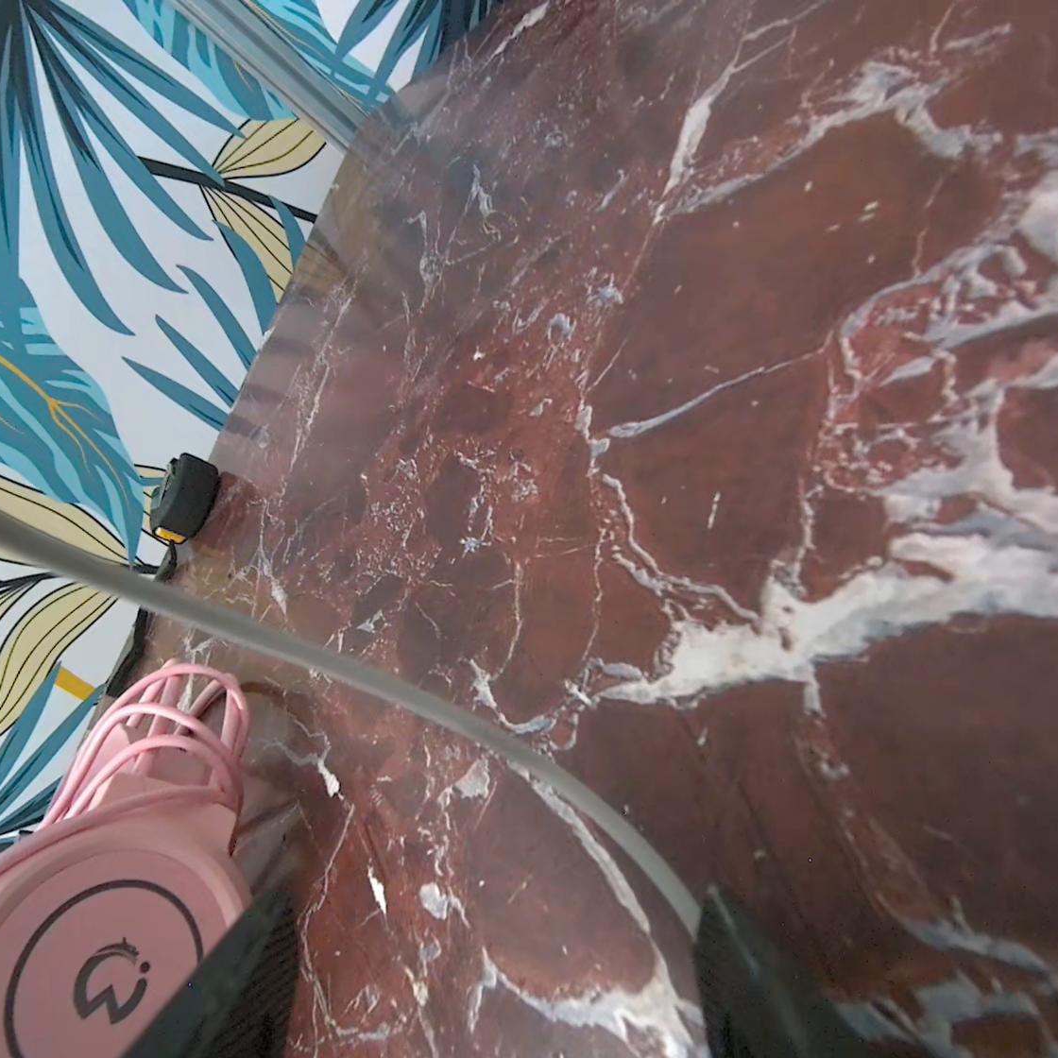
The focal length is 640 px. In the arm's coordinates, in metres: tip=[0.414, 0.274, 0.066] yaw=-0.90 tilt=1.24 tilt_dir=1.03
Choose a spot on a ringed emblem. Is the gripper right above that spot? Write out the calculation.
Ringed emblem: pixel (105, 981)
Where the gripper would land: (670, 946)
Error right in the image ≈ -0.162 m
Error up in the image ≈ 0.001 m
Image right, in the arm's axes = (cos(yaw), sin(yaw)) = (cos(-0.90), sin(-0.90)) = (0.622, -0.783)
Image up, in the arm's axes = (-sin(yaw), cos(yaw)) = (0.783, 0.622)
Move = error right × image right + error up × image up = -0.162 × (0.622, -0.783) + 0.001 × (0.783, 0.622) = (-0.100, 0.127) m
Target = tip + move = (0.414, 0.274) + (-0.100, 0.127) = (0.314, 0.401) m
Length of the move = √((-0.100)² + 0.127²) = 0.162 m
Lined up (within 0.02 m)? 0.162 ≥ 0.02, so no
